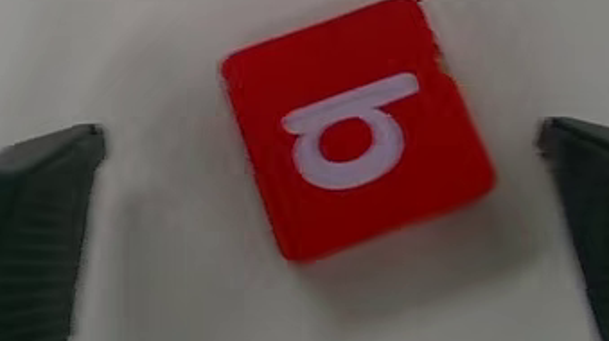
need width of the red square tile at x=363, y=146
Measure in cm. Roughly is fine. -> 3 cm
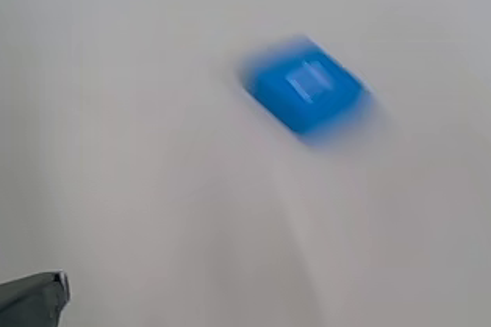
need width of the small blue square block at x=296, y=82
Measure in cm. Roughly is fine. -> 4 cm
